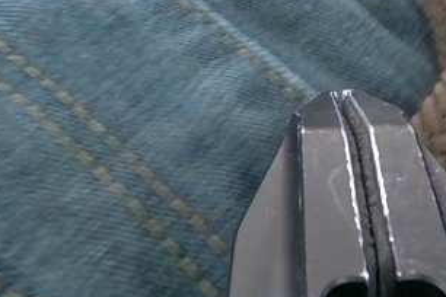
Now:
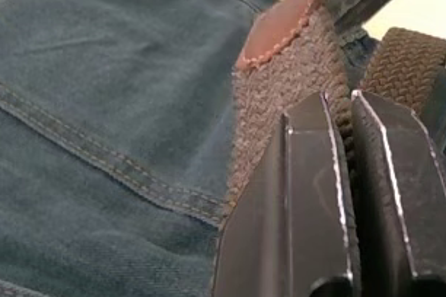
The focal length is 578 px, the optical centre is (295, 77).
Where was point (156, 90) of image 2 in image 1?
out of view
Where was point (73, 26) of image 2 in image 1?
out of view
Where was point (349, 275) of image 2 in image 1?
on the gripper
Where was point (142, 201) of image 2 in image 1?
out of view
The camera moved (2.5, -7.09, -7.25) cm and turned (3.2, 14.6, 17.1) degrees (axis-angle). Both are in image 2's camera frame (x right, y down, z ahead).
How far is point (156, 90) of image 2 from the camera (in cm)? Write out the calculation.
Same point in image 1: out of view, so can't triangulate
Estimated depth ≈ 27.1 cm
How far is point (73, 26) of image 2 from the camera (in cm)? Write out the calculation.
Same point in image 1: out of view, so can't triangulate
Estimated depth ≈ 29.2 cm
